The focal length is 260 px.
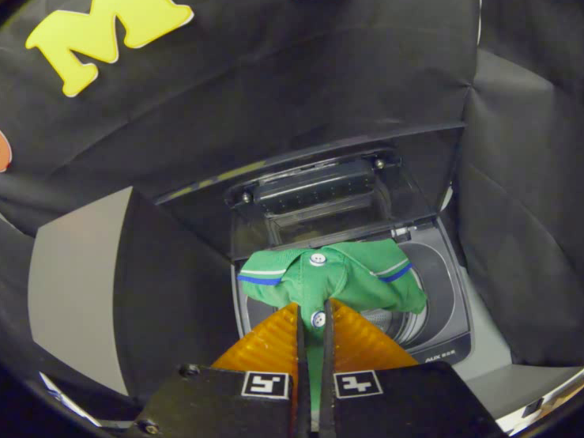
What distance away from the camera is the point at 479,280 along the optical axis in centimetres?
79.3

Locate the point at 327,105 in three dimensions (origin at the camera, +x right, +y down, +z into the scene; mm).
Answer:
(88, -342, 604)

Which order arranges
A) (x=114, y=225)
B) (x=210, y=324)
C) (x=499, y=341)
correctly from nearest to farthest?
(x=114, y=225), (x=210, y=324), (x=499, y=341)

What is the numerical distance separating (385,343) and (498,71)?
0.655m

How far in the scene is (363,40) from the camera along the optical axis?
0.415 meters

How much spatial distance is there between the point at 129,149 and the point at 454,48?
2.917 ft

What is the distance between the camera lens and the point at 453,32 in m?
0.327

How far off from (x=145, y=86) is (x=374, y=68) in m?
0.539

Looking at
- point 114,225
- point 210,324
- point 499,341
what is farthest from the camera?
point 499,341

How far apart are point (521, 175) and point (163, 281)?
792 millimetres

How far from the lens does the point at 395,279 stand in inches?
6.35

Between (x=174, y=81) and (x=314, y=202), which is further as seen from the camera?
(x=174, y=81)

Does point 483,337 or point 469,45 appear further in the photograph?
point 483,337

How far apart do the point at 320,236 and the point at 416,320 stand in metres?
0.227

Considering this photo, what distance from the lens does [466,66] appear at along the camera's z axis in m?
0.400

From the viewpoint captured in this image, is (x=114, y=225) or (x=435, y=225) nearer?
(x=114, y=225)

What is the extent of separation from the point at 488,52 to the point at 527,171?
13.79 inches

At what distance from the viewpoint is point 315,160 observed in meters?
0.258

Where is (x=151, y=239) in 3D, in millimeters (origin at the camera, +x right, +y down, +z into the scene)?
(-195, 36, 312)

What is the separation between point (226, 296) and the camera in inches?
16.90

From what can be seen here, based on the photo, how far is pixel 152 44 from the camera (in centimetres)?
31.9

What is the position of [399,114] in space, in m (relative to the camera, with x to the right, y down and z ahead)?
(0.298, -0.337, 0.613)

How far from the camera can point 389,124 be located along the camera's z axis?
0.655m
